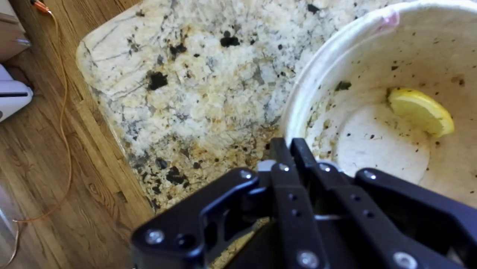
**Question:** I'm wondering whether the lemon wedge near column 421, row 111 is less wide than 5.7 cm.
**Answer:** Yes

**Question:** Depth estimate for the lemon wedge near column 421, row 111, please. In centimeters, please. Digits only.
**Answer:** 20.4

